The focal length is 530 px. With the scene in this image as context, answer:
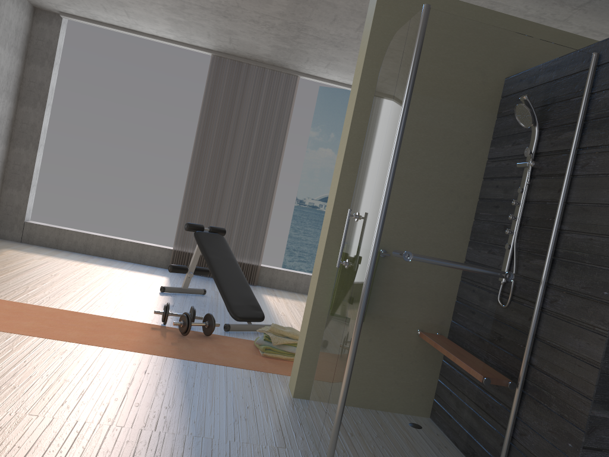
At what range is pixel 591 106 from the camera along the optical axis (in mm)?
2371

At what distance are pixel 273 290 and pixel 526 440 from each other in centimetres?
460

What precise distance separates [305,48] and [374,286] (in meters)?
3.94

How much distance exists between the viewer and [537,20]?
3.75 m

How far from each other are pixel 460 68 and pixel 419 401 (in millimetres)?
1478

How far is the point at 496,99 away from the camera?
231 cm

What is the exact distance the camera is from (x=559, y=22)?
3.72 metres

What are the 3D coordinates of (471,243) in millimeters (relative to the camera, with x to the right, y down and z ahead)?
(741, 67, 2344)

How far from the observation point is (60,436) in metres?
2.17

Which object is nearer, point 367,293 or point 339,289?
point 367,293

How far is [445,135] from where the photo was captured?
229 centimetres

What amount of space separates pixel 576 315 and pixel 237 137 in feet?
16.6

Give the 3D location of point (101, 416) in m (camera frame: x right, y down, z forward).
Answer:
(-0.93, 0.86, 2.41)

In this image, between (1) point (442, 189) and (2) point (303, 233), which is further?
(2) point (303, 233)

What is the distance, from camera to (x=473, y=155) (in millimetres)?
2315

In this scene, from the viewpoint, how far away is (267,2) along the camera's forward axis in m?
4.49

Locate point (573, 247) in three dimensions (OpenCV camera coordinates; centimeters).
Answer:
(117, 8, 230)

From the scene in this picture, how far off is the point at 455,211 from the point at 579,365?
791 millimetres

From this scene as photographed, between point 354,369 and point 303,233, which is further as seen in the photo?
point 303,233

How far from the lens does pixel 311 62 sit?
6.05 m

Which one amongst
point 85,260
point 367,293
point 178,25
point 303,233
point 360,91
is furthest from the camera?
point 303,233

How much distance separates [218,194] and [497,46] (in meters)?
4.75

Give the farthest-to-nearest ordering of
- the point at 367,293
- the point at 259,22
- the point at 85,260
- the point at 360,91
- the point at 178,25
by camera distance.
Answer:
the point at 85,260 > the point at 178,25 > the point at 259,22 > the point at 360,91 > the point at 367,293
